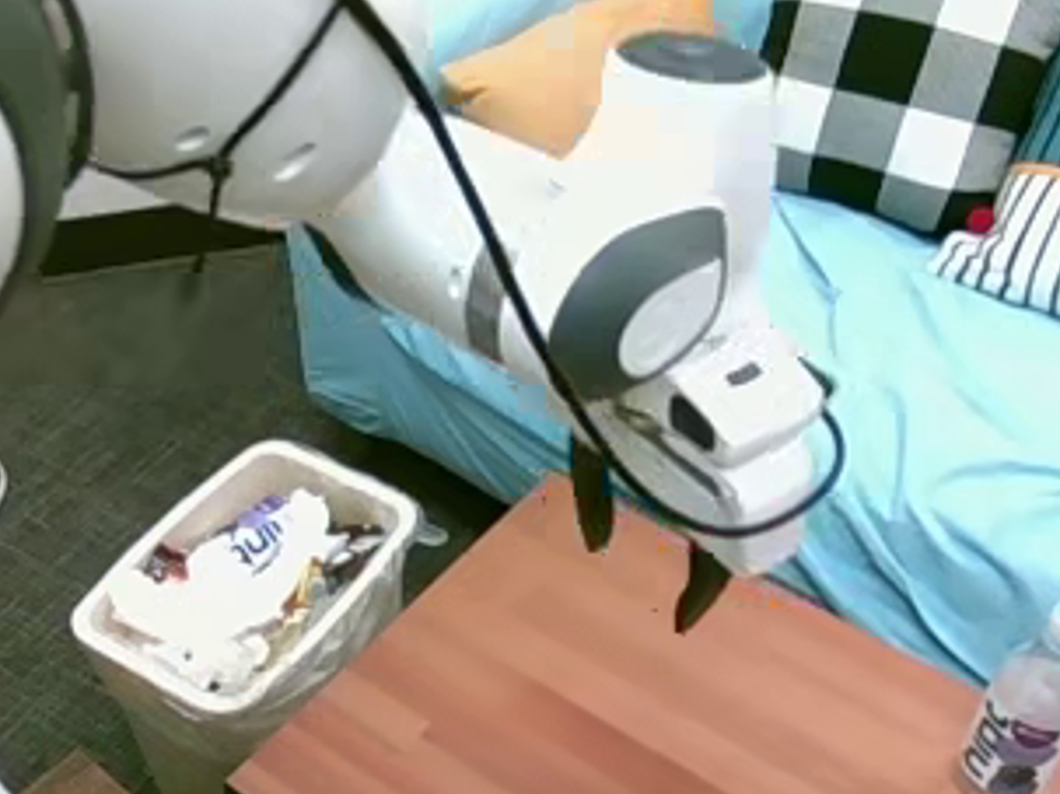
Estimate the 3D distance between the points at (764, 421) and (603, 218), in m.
0.15
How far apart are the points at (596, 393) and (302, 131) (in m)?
0.25
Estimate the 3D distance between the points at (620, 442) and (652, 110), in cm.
22.6
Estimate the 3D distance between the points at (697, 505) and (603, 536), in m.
0.14
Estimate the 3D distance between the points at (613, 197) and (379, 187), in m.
0.11
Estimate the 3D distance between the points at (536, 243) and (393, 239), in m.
0.07
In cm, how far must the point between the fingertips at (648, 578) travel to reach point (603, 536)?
4.1
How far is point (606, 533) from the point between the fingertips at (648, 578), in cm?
4.1
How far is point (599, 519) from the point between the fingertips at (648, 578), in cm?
4.8
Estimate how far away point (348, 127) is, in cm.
38.7
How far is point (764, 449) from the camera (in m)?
0.68
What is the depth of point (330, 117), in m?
0.38
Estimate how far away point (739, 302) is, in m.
0.66
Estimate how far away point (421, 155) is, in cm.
60.7
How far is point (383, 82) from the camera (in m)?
0.39
